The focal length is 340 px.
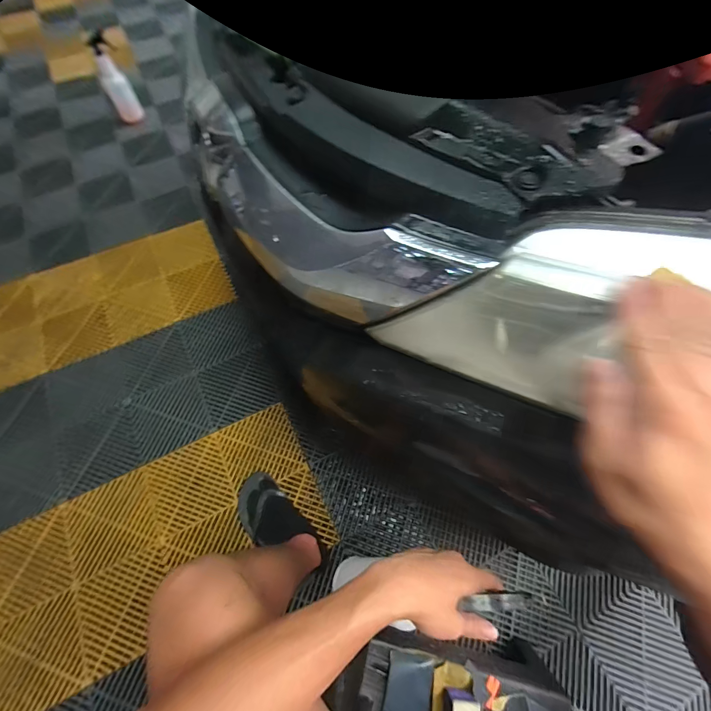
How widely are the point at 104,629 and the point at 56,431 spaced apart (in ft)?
1.758

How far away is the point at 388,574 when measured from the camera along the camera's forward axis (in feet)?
1.136

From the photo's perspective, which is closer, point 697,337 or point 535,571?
point 697,337

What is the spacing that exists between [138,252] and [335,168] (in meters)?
1.181

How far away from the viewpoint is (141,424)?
0.960m

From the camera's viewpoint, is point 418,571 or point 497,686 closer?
point 418,571

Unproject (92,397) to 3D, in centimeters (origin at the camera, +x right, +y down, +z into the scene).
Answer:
(-79.4, 12.5, 102.5)

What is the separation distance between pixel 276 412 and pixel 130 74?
5.194ft

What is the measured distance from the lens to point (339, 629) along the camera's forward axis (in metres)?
0.312

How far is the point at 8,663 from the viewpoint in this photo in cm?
75.0

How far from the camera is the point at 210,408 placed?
3.245 feet

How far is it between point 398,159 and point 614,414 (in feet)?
0.890

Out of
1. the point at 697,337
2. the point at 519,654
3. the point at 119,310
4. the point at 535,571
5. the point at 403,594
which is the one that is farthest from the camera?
the point at 119,310

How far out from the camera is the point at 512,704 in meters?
0.563

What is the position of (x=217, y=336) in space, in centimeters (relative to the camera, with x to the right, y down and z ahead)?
(-44.4, -6.0, 109.4)

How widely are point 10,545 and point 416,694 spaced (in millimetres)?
1025

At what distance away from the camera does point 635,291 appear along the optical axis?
0.227 metres

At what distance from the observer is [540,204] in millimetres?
268

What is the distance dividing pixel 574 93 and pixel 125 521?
1178 mm

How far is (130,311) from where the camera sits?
3.803 feet

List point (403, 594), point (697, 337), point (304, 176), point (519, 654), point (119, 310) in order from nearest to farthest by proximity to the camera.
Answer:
point (697, 337), point (403, 594), point (304, 176), point (519, 654), point (119, 310)

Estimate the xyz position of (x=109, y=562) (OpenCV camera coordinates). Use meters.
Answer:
(-0.600, 0.504, 0.831)
